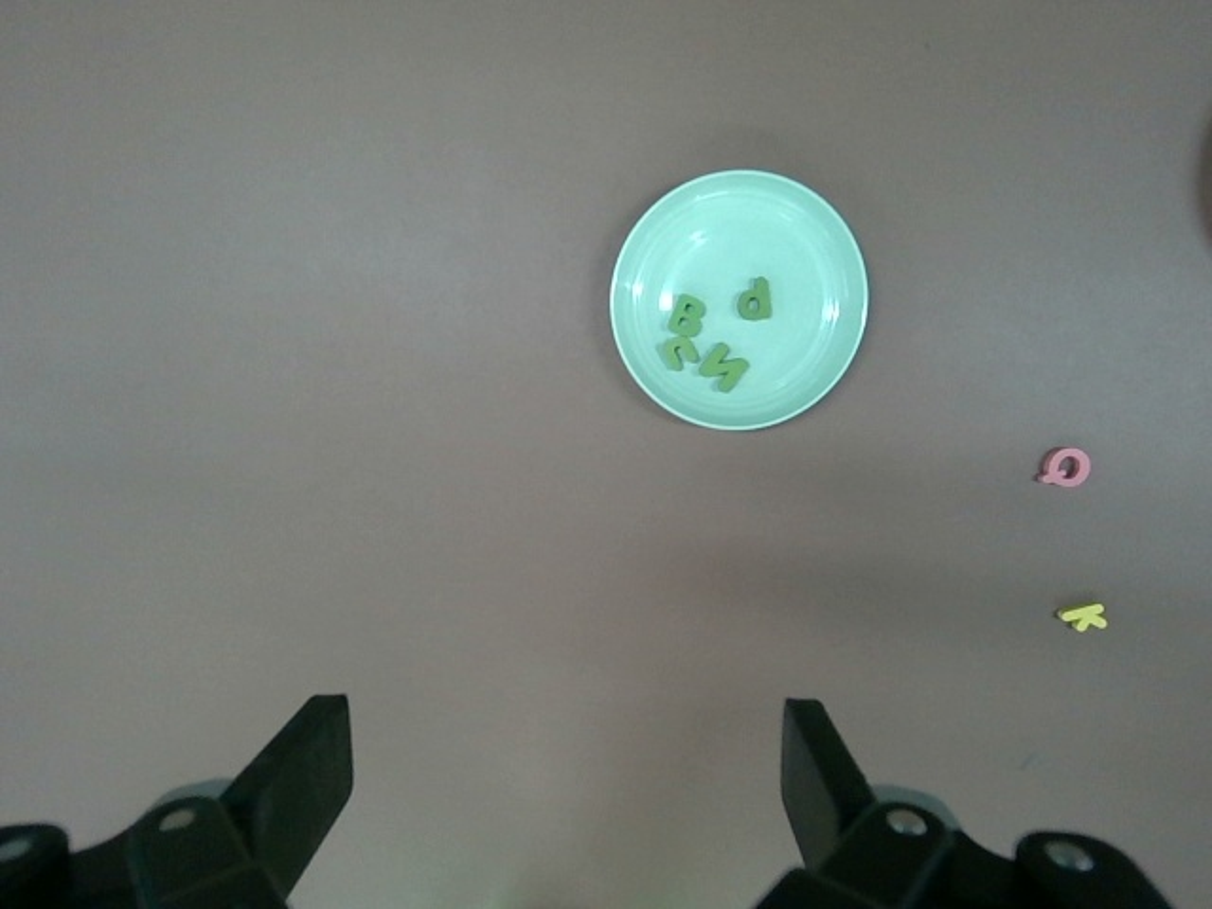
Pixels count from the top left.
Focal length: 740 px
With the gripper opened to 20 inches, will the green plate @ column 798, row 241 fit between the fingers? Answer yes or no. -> yes
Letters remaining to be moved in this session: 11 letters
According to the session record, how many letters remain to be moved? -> There are 11 letters remaining to be moved.
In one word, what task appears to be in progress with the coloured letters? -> Sorting
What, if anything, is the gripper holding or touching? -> Nothing at all
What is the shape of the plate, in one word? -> Round
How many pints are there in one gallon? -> Eight pints
